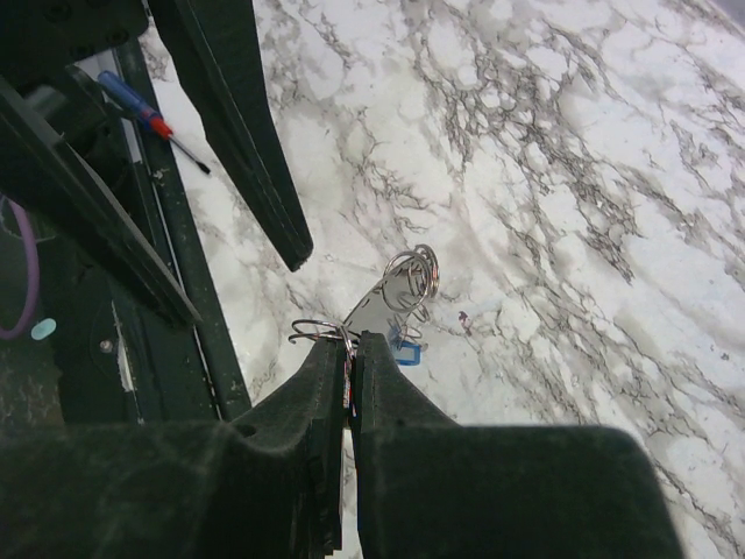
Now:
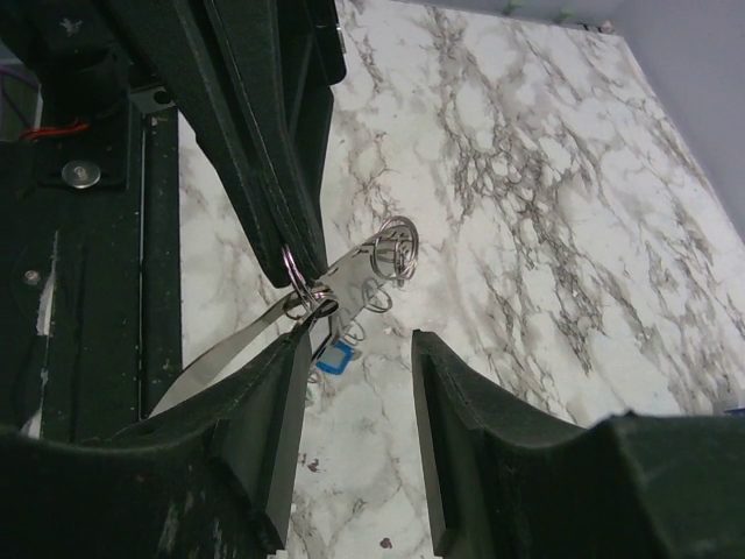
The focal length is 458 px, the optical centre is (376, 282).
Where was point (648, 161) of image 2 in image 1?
[658, 29]
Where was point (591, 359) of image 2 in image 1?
[631, 266]
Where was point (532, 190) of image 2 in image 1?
[530, 110]
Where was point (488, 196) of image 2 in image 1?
[485, 133]
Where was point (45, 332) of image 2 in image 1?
[130, 387]
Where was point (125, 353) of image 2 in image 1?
[196, 386]
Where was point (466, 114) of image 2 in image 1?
[442, 56]
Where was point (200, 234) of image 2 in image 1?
[226, 265]
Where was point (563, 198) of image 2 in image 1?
[566, 107]
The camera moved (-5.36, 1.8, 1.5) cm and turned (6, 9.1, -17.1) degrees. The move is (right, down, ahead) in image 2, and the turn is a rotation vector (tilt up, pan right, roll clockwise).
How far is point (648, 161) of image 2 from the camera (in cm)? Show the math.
In image 1: (658, 29)
Lens distortion: small
With the camera's turn undone = (658, 29) rotated by (-6, -9.1, 17.1) degrees = (604, 177)
Parallax in x = 604 - 648 = -44 px
Pixels from centre = 604 - 376 = 228 px
Depth = (focal length * move right - pixels from centre * move ahead) / parallax = (458 * (-5.36) - 228 * 1.5) / (-44) = (-2454.88 - 342) / (-44) = -2796.88 / (-44) = 63.6 cm
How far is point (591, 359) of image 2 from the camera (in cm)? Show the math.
In image 1: (631, 266)
Lens distortion: small
With the camera's turn undone = (631, 266) rotated by (-6, -9.1, 17.1) degrees = (533, 374)
Parallax in x = 533 - 591 = -58 px
Pixels from centre = 533 - 376 = 157 px
Depth = (focal length * move right - pixels from centre * move ahead) / parallax = (458 * (-5.36) - 157 * 1.5) / (-58) = (-2454.88 - 235.5) / (-58) = -2690.38 / (-58) = 46.4 cm
